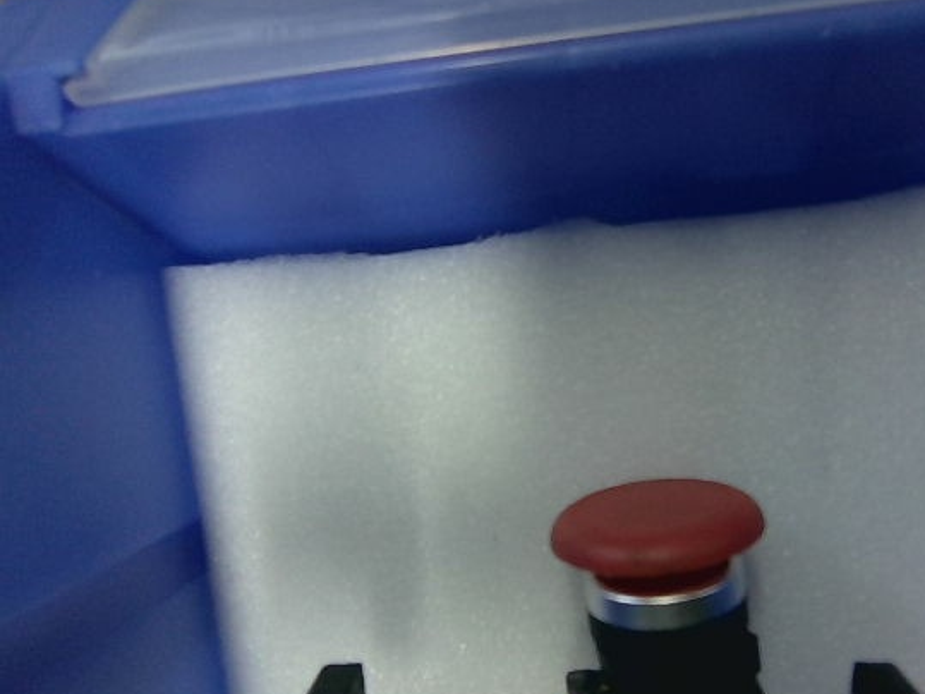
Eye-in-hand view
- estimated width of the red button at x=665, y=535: 3.6cm
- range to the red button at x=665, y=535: 13.3cm
